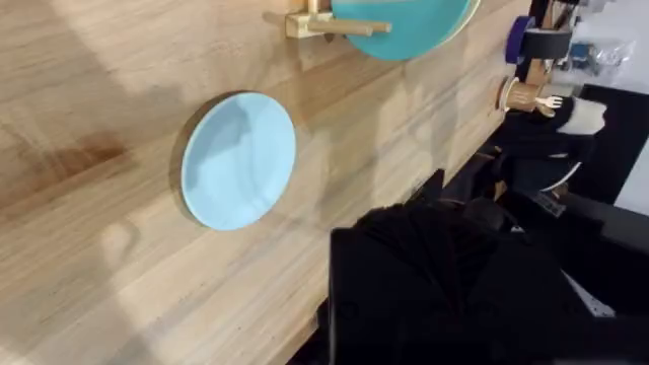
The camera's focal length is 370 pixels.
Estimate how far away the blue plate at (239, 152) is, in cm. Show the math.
True size ≈ 11.3 cm
Edges: (206, 225), (270, 97)
Size in the image = √((270 - 206)² + (225 - 97)²) = 143 px
Depth = focal length · true size / size in the image = 370 · 11.3 / 143 = 29.2 cm
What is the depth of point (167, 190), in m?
0.262
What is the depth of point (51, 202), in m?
0.207
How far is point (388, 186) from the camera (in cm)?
54.9
